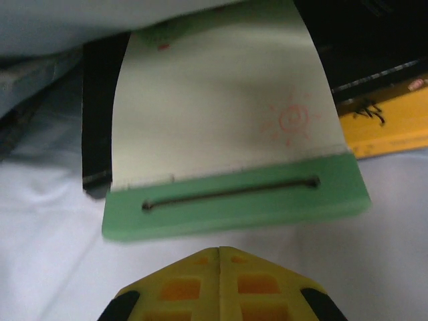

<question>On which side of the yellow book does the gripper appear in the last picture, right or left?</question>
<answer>left</answer>
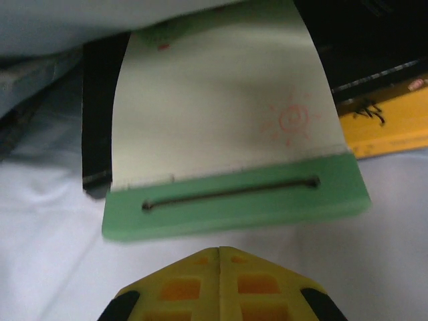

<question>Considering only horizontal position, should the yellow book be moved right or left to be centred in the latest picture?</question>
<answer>left</answer>
